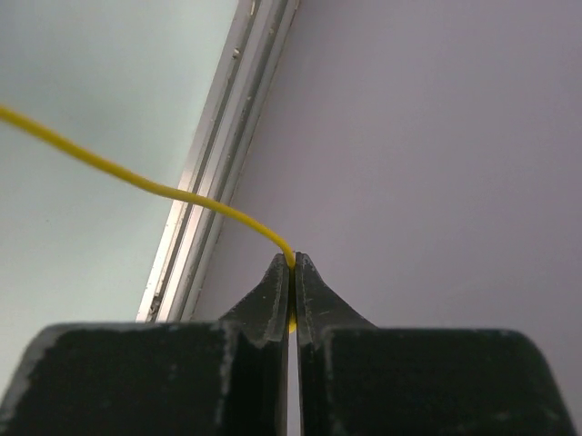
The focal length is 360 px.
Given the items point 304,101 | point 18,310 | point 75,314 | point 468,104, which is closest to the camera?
point 18,310

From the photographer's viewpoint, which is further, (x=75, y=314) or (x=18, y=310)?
(x=75, y=314)

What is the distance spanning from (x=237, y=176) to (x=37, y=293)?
182 millimetres

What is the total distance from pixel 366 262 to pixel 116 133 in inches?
8.48

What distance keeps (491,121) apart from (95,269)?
306 mm

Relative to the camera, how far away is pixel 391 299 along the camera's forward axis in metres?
0.30

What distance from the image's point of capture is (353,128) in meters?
0.31

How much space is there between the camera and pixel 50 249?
22.7 centimetres

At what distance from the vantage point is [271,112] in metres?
0.34

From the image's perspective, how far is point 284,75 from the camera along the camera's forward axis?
1.087 ft

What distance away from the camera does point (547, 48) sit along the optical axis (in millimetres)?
246

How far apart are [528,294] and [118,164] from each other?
0.998 feet

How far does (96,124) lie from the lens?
0.735ft

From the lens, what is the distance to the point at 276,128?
13.38 inches

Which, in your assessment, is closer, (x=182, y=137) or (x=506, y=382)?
(x=506, y=382)

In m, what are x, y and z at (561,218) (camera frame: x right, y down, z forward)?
(0.187, -0.001, 0.246)

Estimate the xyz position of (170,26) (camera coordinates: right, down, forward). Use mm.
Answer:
(-83, -129, 235)

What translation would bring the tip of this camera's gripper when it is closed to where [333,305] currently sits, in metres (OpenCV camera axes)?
(0.011, 0.005, -0.060)

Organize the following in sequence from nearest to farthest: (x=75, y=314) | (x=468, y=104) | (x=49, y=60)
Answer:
(x=49, y=60) → (x=75, y=314) → (x=468, y=104)

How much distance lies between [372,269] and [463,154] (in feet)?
0.38

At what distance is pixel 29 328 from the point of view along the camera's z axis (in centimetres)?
23.2

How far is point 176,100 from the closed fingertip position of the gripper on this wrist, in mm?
166

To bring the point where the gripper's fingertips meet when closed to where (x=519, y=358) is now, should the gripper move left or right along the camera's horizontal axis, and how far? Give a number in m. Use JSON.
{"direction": "right", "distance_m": 0.022}

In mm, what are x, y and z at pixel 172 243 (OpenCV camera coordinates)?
(-101, 19, 293)

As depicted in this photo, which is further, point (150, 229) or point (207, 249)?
point (207, 249)

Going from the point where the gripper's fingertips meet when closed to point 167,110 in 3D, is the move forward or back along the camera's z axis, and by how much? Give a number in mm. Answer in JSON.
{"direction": "forward", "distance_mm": 100}
